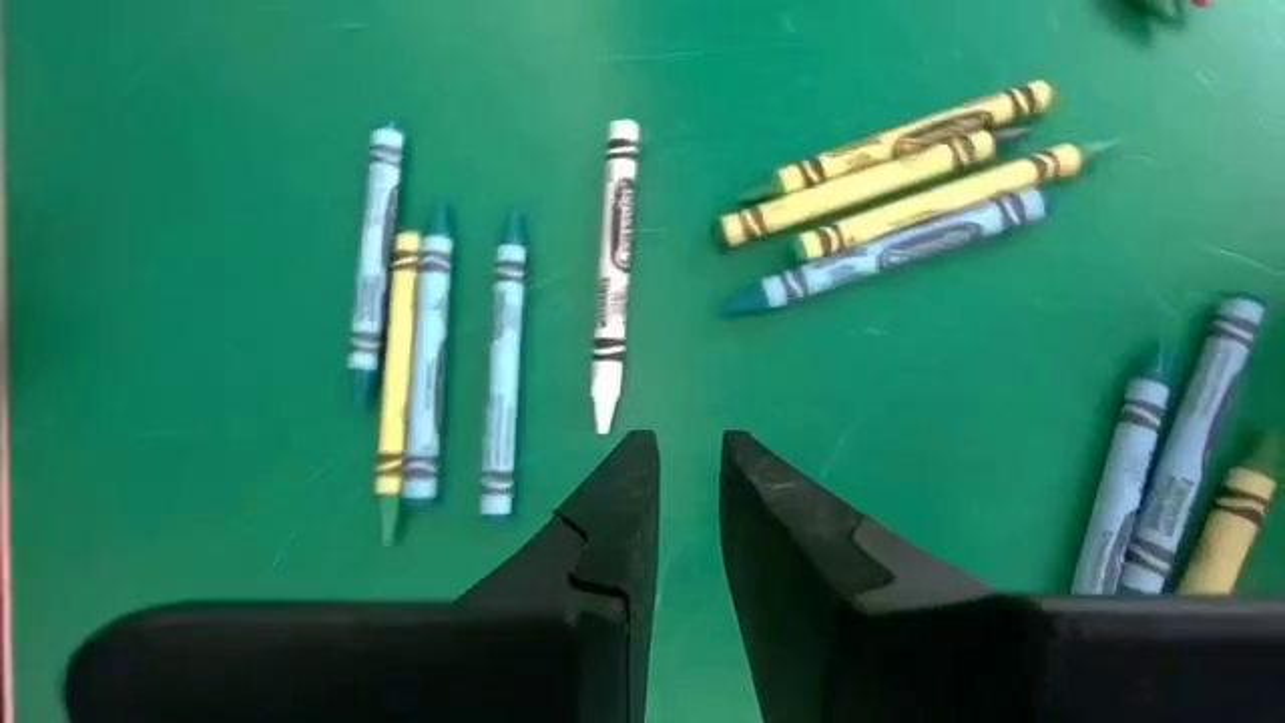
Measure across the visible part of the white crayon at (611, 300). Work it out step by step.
Real size ~ 9.4 cm
Endpoints: (603, 433), (624, 118)
Size in the image = sqrt((624 - 603)**2 + (433 - 118)**2) = 316 px
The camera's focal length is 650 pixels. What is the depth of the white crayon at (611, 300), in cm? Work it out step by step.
Distance from the camera = focal length * real size / size in the image = 650 * 9.4 / 316 = 19.3 cm
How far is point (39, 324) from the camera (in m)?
0.219
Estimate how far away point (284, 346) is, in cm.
20.3
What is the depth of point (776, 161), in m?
0.192
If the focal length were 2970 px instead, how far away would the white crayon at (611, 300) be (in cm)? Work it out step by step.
Distance from the camera = focal length * real size / size in the image = 2970 * 9.4 / 316 = 88.3 cm
